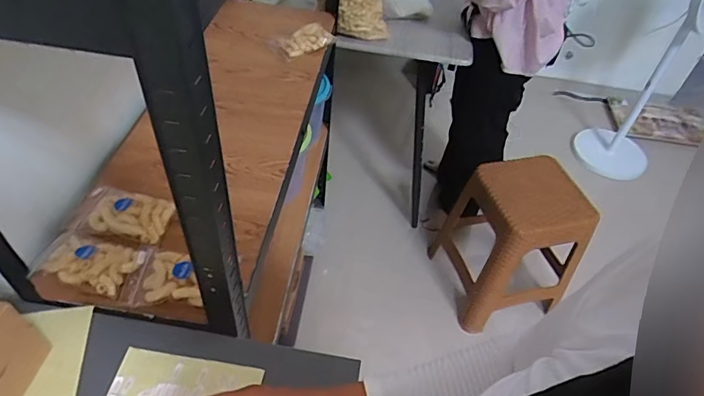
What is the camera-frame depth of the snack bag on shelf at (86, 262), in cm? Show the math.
Edges: (45, 251), (134, 273)
Physical span across the view: about 12.3 cm
Span in pixels = sqrt((134 - 45)^2 + (273 - 251)^2) = 92 px
Focal length: about 480 px
Distance from the camera = focal length * physical span / span in pixels = 480 * 12.3 / 92 = 64.2 cm
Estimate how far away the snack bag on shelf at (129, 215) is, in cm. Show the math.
Edges: (82, 206), (168, 224)
Physical span across the view: about 12.9 cm
Span in pixels = sqrt((168 - 82)^2 + (224 - 206)^2) = 88 px
Distance from the camera = focal length * physical span / span in pixels = 480 * 12.9 / 88 = 70.4 cm
